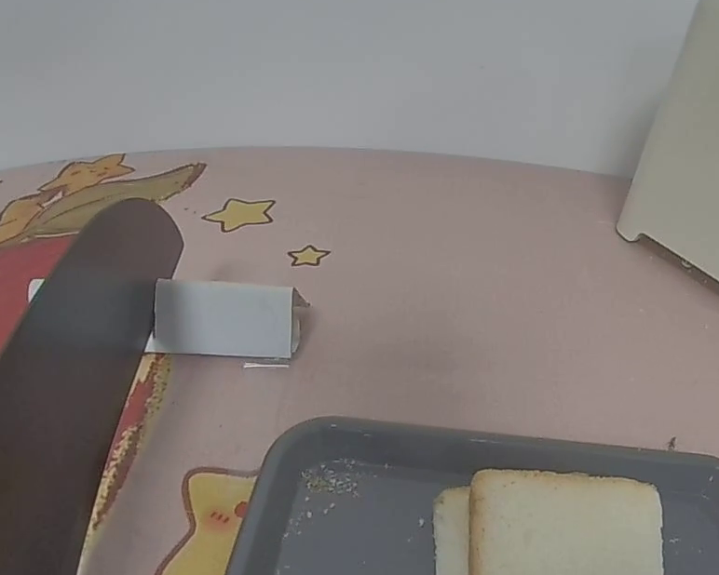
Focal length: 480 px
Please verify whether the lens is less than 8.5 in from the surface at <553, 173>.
No.

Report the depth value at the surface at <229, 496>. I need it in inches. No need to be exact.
6 in.

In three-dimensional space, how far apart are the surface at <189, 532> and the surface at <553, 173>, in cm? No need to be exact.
35 cm.

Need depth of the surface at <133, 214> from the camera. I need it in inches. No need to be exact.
7 in.

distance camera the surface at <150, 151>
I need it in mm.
409 mm.

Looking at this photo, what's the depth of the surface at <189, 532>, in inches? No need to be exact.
5 in.

